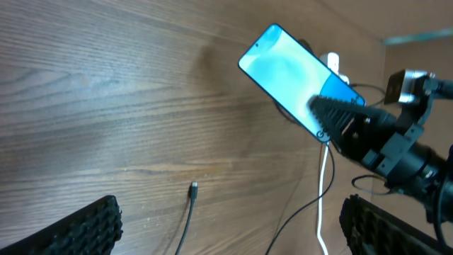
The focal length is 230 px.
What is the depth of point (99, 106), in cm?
29.4
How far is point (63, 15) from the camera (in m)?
0.263
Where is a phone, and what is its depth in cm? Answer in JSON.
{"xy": [284, 68], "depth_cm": 29.7}
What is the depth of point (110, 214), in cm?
9.0
